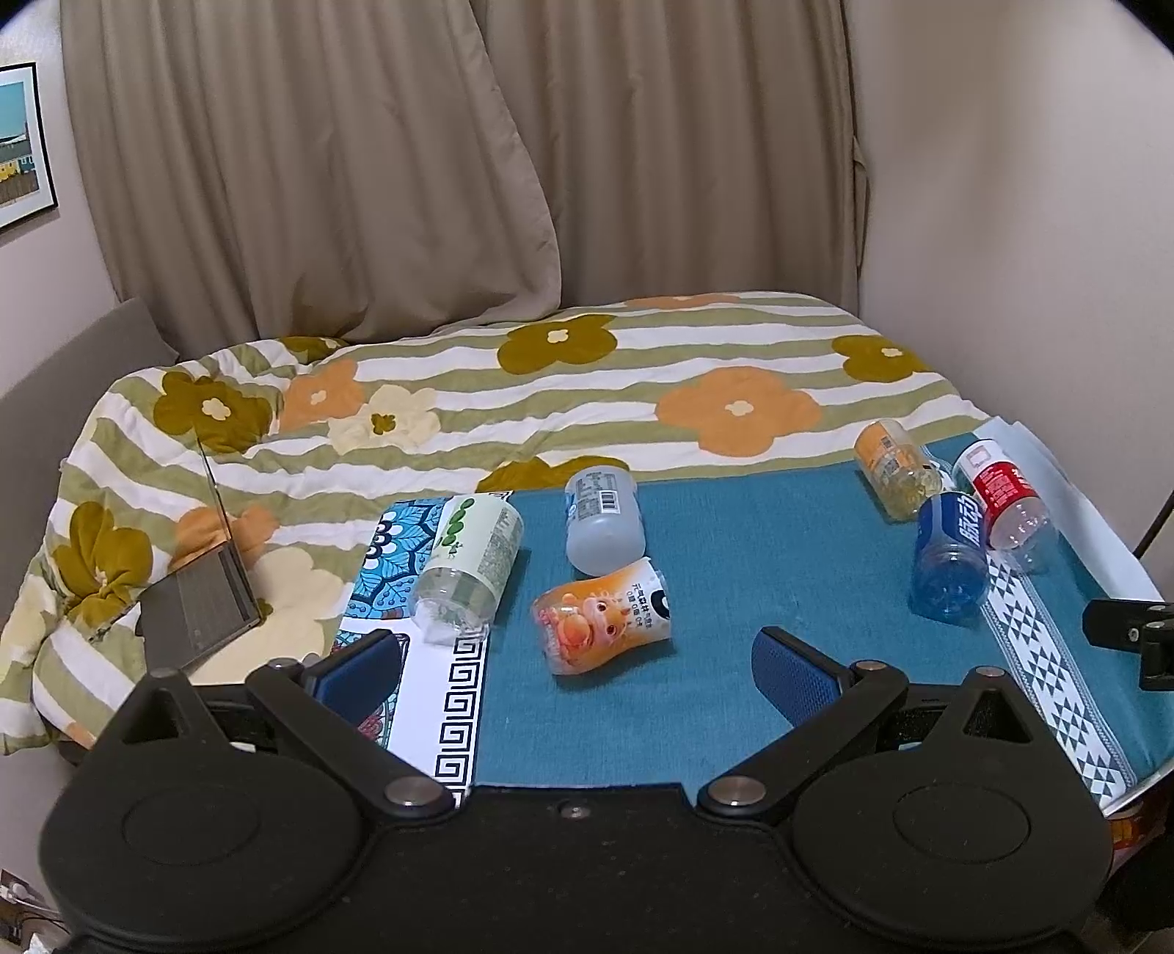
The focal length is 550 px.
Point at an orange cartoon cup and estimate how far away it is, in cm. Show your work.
Pixel: (606, 618)
Edges: (541, 639), (667, 598)
Apparent span = sqrt((667 - 541)**2 + (639 - 598)**2) = 133 px
Physical span ~ 8.4 cm
Distance = focal length * physical span / apparent span = 550 * 8.4 / 133 = 34.7 cm
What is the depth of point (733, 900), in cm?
4.3
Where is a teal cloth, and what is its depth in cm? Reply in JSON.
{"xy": [734, 587], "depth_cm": 40.9}
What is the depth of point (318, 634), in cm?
65.8
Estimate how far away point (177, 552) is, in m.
0.805
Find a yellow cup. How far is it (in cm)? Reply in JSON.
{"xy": [897, 467], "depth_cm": 41.6}
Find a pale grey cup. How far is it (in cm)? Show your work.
Pixel: (602, 521)
Edges: (566, 524), (642, 517)
Apparent span = sqrt((642 - 566)**2 + (524 - 517)**2) = 76 px
Physical span ~ 5.7 cm
Distance = focal length * physical span / apparent span = 550 * 5.7 / 76 = 41.2 cm
